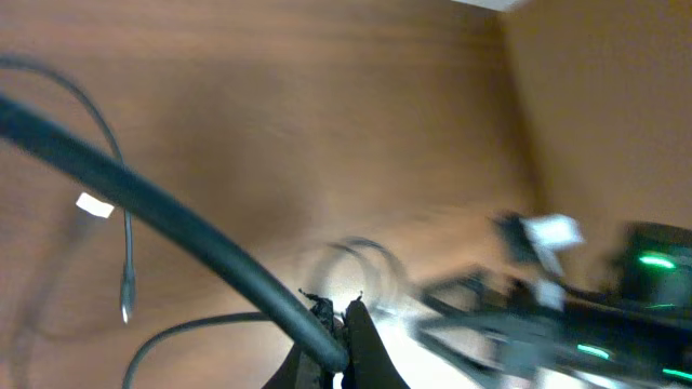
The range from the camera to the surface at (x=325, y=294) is 462 mm.
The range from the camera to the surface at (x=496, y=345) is 253 mm.
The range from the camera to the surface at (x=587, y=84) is 739 mm.
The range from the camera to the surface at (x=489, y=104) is 754 mm.
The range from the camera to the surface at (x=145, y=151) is 367 mm.
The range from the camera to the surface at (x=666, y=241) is 248 mm.
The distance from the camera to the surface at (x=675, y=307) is 247 mm.
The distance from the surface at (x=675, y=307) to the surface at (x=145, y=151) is 478 mm.
